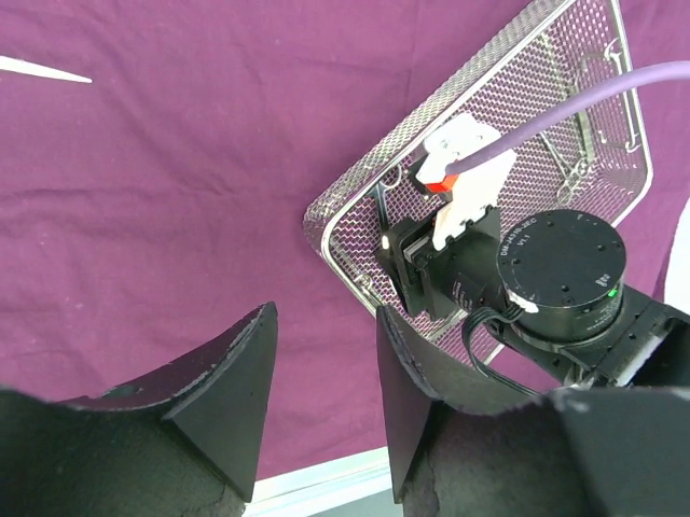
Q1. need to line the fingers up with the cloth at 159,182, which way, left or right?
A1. Left

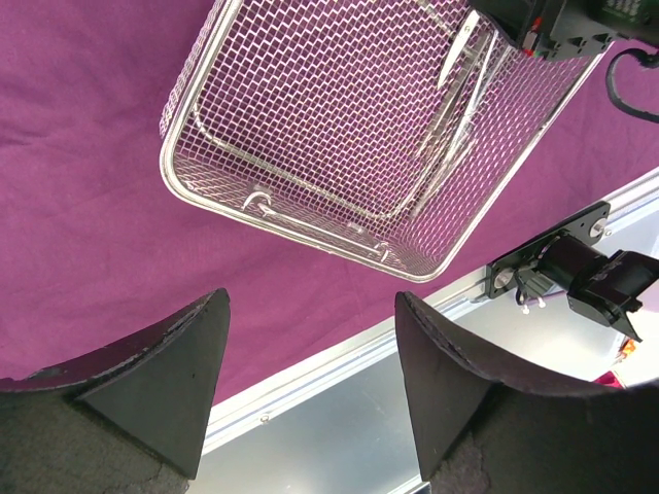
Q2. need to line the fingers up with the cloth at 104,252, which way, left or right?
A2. Left

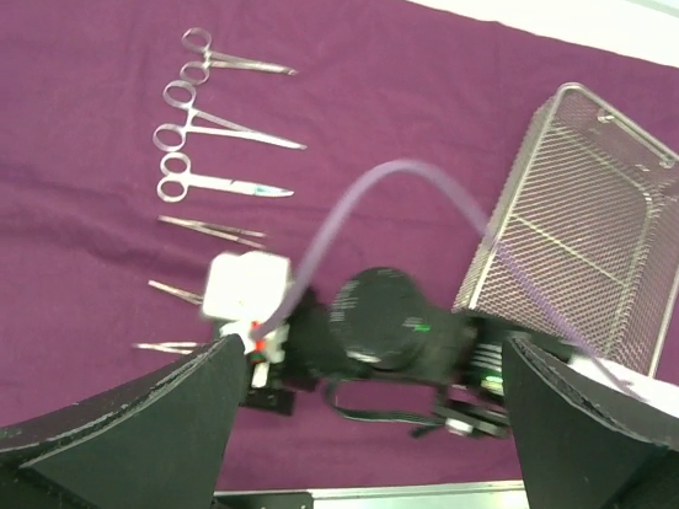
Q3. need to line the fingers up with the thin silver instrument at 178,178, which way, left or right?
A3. Left

